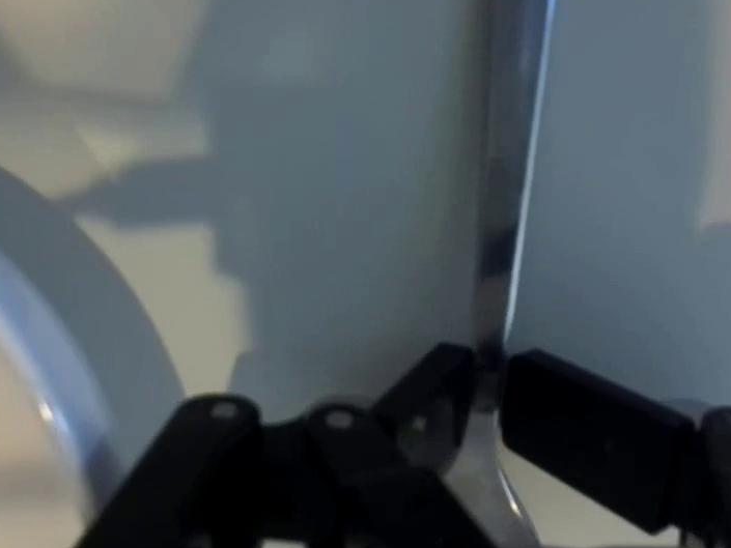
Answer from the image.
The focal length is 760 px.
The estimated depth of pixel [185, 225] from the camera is 17 cm.
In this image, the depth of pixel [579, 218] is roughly 16 cm.
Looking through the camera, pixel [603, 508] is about 13 cm away.
